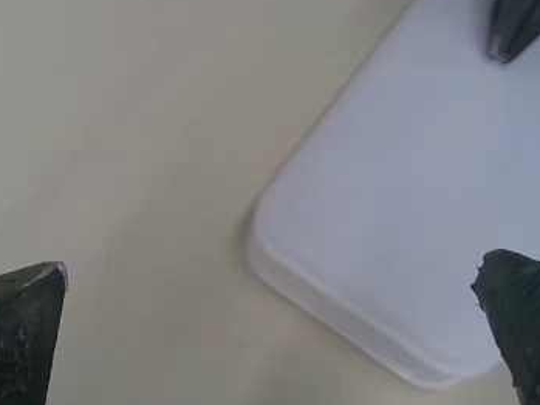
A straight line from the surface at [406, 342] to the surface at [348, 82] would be 10.1 centimeters long.
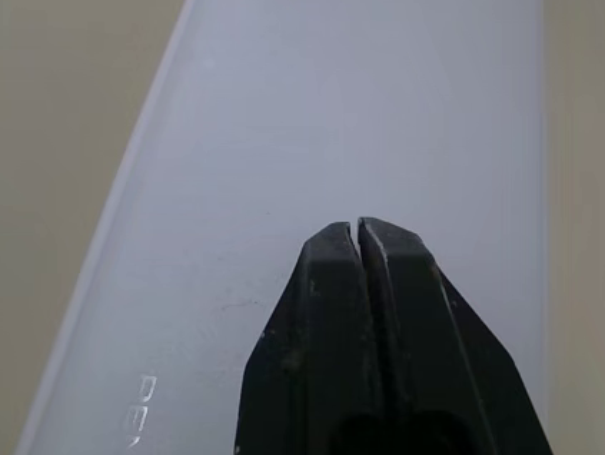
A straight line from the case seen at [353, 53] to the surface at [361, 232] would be 5.7 centimeters long.
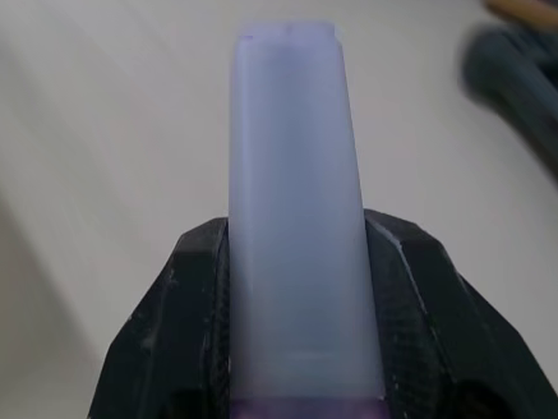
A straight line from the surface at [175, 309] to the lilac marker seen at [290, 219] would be 2.9 centimeters long.
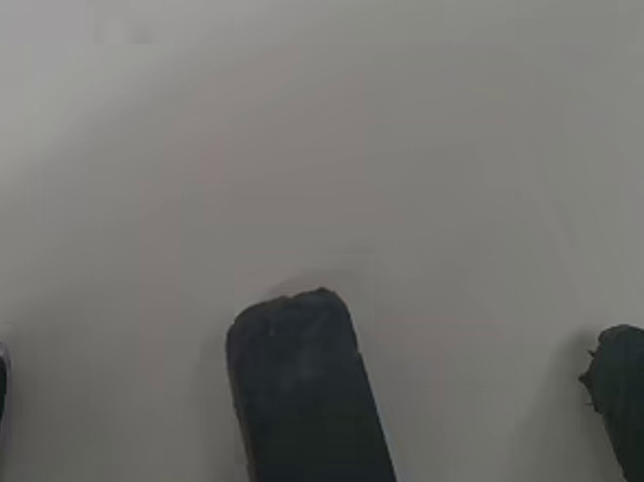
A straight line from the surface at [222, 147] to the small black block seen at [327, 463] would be 4.8 centimeters long.
